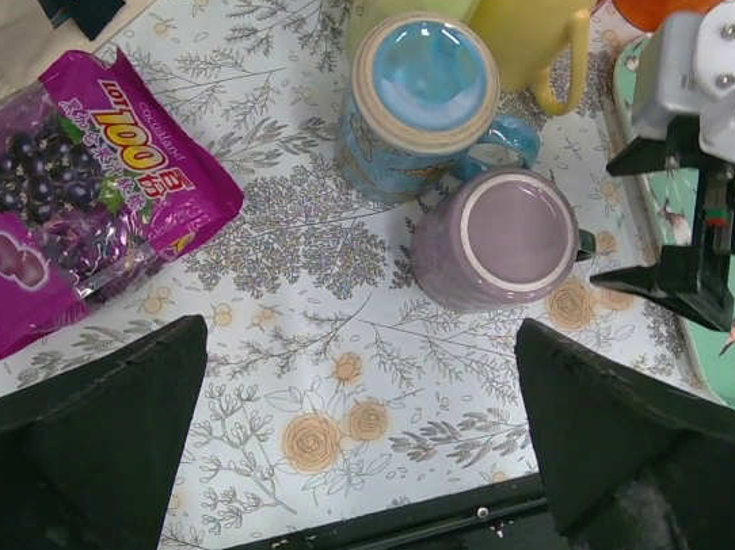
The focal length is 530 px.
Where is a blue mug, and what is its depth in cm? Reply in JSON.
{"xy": [421, 119], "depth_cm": 27.8}
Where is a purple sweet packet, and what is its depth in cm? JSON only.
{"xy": [68, 188], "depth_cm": 29.2}
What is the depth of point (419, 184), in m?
0.340
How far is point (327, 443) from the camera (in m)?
0.361
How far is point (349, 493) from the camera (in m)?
0.358
